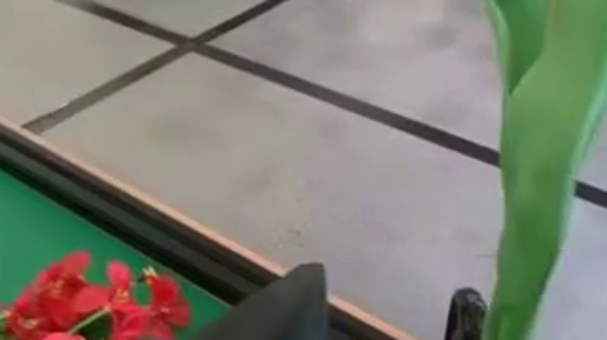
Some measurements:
The image puts the point at [190, 150] at a depth of 186 centimeters.
Subtracting the depth of the point at [140, 265] from that of the point at [381, 33] gives 199 centimeters.
The distance from the camera to the point at [411, 78] is 210 centimeters.
The camera is separated from the point at [418, 301] by 137 centimeters.
The range from the camera to the point at [237, 14] is 253 centimeters.
Measured from the camera, the point at [184, 2] is 263 centimeters away.
Straight-line distance, the point at [140, 265] to the point at [237, 14]: 226 centimeters.
